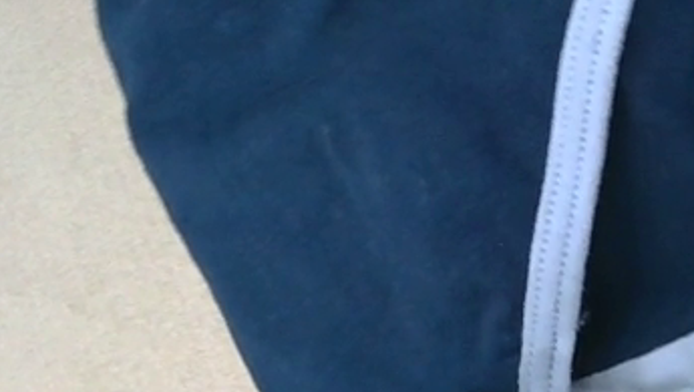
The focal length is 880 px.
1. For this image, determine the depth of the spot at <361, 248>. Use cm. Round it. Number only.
16
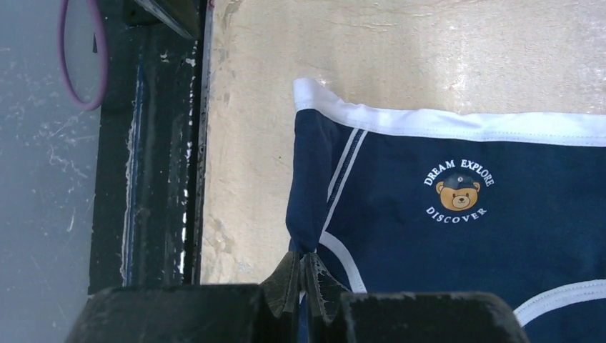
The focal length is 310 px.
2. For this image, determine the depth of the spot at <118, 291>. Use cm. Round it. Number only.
3
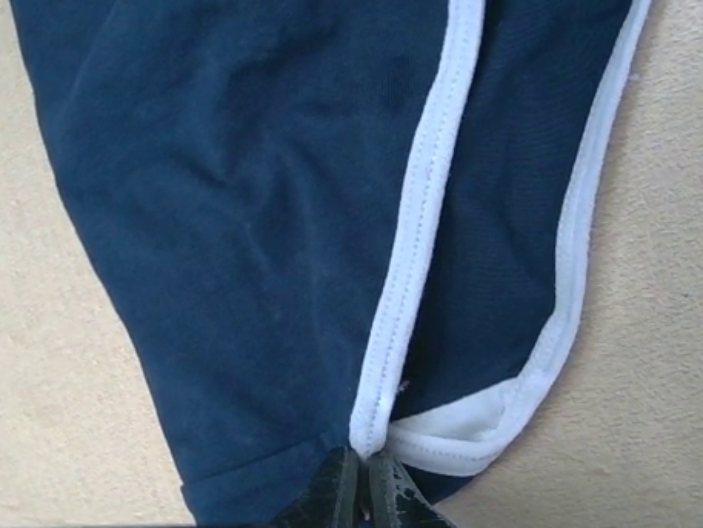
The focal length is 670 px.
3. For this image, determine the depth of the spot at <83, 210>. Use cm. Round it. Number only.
17
